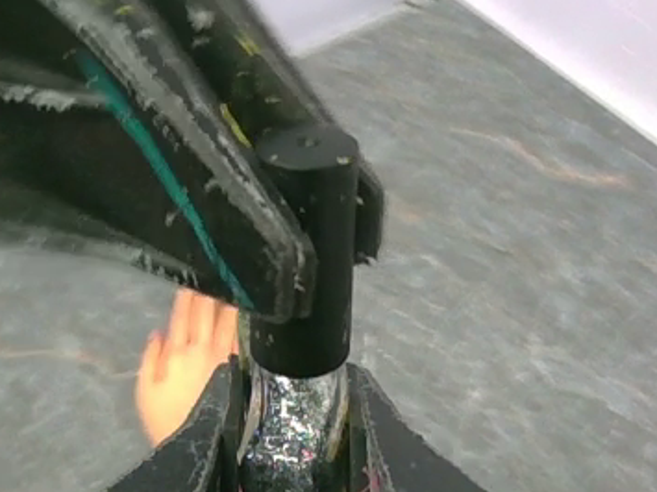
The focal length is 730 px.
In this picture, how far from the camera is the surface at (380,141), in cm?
Around 74.7 centimetres.

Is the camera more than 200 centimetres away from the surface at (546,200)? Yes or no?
No.

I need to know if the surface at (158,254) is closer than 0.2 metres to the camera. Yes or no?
Yes.

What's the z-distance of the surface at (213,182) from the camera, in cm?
Around 8.9 centimetres.

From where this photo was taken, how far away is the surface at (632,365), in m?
Around 0.580 metres.

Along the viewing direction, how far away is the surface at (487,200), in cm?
Around 69.4 centimetres.

